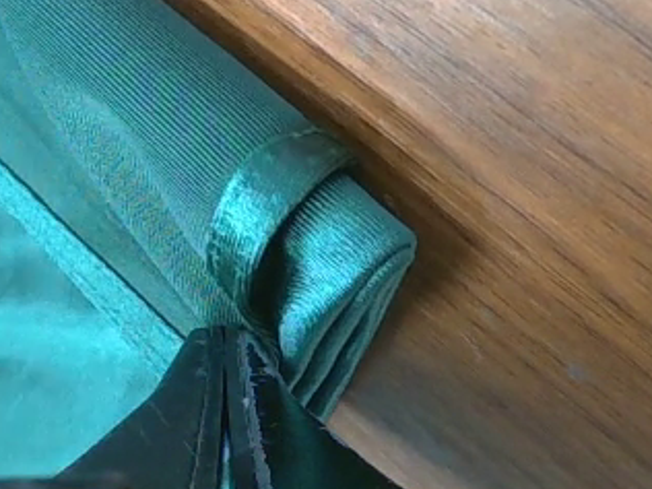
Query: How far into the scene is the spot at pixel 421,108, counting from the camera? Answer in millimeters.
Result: about 102 millimetres
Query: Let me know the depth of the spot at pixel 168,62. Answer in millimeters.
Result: about 115 millimetres
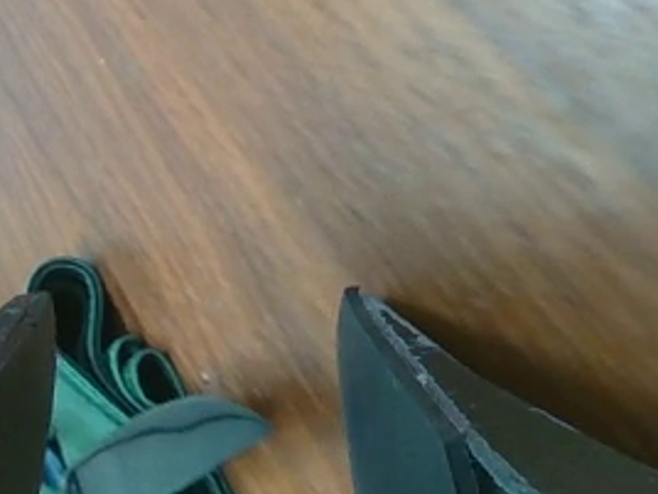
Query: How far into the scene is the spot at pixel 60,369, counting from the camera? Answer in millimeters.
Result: about 213 millimetres
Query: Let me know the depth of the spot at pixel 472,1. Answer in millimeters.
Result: about 121 millimetres
